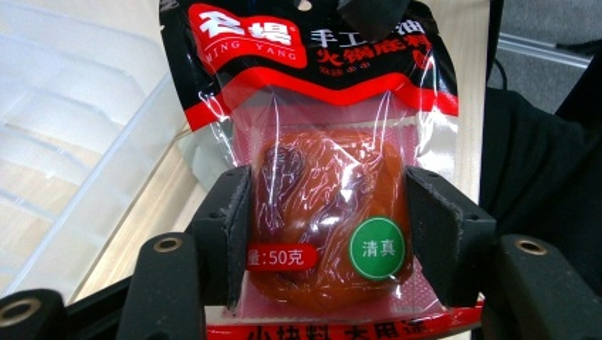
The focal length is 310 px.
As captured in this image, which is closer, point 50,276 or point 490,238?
point 490,238

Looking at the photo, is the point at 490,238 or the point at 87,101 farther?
the point at 87,101

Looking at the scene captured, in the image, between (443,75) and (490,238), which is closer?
(490,238)

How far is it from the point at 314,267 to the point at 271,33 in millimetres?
75

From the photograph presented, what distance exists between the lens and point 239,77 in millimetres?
95

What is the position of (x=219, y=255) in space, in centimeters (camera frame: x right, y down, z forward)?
(-1.8, 1.9, 6.9)

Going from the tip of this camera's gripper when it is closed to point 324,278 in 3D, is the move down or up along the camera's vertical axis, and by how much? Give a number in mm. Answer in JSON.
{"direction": "down", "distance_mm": 23}

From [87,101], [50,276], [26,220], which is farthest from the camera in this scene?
[87,101]

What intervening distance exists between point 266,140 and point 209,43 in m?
0.035

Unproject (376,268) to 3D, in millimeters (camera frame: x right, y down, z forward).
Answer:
(22, 28, 89)

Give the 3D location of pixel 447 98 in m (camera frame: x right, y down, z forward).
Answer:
(0.051, -0.025, 0.106)

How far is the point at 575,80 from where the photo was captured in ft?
3.459

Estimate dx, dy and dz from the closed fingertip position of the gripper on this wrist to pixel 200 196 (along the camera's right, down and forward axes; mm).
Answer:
(-73, 9, 81)

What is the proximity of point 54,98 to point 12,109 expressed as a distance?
0.096 ft

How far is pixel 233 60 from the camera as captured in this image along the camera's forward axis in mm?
94

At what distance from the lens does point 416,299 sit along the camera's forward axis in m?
0.088

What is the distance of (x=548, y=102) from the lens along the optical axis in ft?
3.322

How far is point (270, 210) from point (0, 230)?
19.8 cm

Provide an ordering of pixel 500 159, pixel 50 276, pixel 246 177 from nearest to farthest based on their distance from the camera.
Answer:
1. pixel 246 177
2. pixel 50 276
3. pixel 500 159

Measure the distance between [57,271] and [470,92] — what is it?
27.9 centimetres

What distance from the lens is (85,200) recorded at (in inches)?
5.76

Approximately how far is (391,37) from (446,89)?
0.027m

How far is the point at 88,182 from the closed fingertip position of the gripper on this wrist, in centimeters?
11.4

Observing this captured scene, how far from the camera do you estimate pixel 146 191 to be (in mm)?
197

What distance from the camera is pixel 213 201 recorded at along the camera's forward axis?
0.076 meters

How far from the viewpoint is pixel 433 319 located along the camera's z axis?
84 millimetres

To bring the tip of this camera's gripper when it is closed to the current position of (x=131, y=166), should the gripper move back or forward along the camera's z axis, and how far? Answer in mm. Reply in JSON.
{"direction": "forward", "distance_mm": 59}
